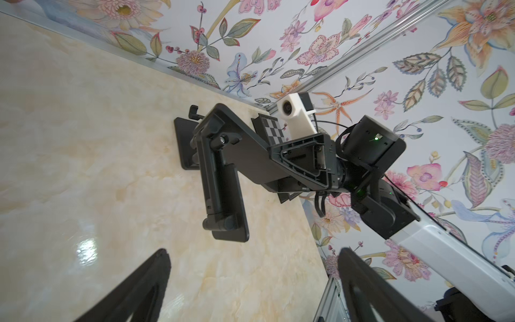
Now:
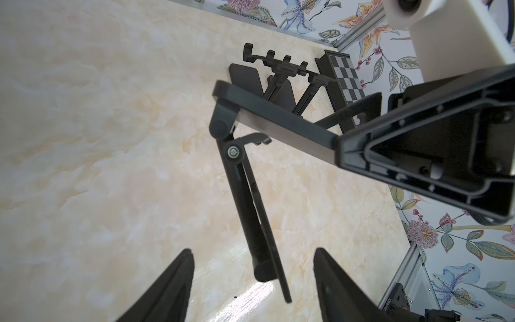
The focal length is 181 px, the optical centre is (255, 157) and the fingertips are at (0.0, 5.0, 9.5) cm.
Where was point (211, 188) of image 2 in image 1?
[144, 238]
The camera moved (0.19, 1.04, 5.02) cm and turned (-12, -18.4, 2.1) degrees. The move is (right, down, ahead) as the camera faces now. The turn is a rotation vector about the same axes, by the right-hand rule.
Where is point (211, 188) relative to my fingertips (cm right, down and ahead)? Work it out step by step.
Same point in image 1: (144, 238)
Lens distortion: small
Corrected for the turn = (144, 238) rotated by (12, 18.4, -2.1) degrees = (219, 191)
Disparity in x = 219 - 211 = 8 px, too small to triangulate
Depth by eye: about 28.6 cm
Right of the camera: about -6.9 cm
Down from the camera: about 4.6 cm
From the fingertips = (right, down, depth) - fingertips = (-6.9, 4.6, 28.6) - (0.0, 5.0, 9.5) = (-6.9, -0.4, 19.1) cm
Between the fingers? no
